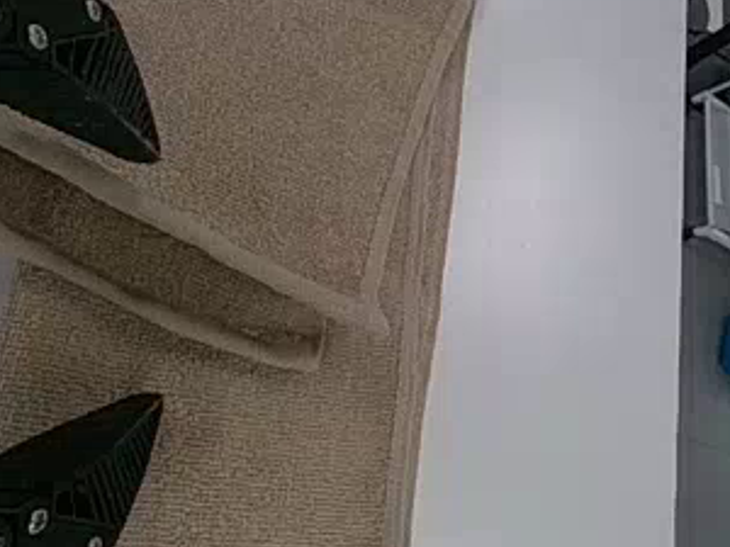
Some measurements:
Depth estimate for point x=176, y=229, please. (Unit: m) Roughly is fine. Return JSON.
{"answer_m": 0.20}
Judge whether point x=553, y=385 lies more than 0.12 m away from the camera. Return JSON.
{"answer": true}
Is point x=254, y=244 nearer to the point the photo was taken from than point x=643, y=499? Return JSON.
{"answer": true}
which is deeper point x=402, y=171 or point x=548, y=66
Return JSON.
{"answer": "point x=548, y=66"}
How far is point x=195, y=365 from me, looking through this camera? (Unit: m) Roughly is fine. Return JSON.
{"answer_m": 0.20}
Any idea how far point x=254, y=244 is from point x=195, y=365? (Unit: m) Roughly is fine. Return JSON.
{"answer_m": 0.05}
